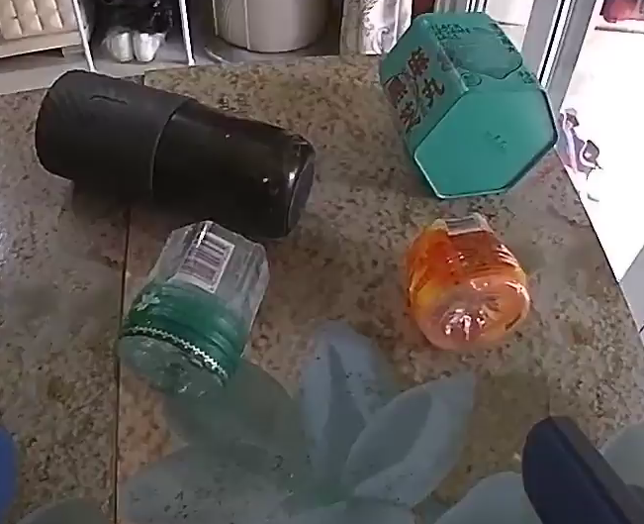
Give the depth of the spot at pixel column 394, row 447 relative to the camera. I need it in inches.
Maybe 12.6 inches.
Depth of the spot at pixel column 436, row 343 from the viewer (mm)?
Approximately 344 millimeters.
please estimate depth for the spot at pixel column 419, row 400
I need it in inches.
It's about 13.2 inches away.
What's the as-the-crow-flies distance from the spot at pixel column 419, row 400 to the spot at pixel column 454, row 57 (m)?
Looks like 0.210 meters.
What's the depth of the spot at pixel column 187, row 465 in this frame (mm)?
The spot at pixel column 187, row 465 sits about 308 millimeters away.
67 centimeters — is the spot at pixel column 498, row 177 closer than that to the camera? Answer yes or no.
Yes.
